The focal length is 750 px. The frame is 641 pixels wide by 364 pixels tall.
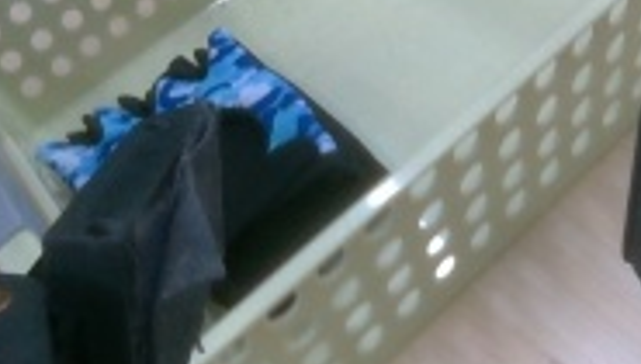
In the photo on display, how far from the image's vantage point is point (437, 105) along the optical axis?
0.285 meters

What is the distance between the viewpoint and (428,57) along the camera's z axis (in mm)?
299

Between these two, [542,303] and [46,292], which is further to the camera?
[542,303]

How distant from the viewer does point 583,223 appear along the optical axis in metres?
0.242

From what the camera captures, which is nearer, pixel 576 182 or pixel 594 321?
pixel 594 321

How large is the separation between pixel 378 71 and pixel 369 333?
12.4cm

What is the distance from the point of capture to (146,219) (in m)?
0.075

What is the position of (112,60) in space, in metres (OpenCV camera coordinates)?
(-0.093, -0.055, 0.340)

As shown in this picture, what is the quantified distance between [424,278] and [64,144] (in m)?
0.153

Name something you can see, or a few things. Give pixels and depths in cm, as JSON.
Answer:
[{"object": "glove", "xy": [230, 94], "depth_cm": 28.3}, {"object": "basket wall", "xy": [594, 85], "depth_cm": 21.4}]

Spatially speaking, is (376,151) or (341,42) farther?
(341,42)

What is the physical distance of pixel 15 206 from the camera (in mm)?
205

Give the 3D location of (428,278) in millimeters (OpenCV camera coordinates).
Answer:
(31, 27, 218)

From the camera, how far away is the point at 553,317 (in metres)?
0.229

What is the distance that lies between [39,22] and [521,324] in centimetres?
22.4

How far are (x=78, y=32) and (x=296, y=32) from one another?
94mm

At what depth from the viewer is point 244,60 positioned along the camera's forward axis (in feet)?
0.974

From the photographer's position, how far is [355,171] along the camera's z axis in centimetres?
24.8
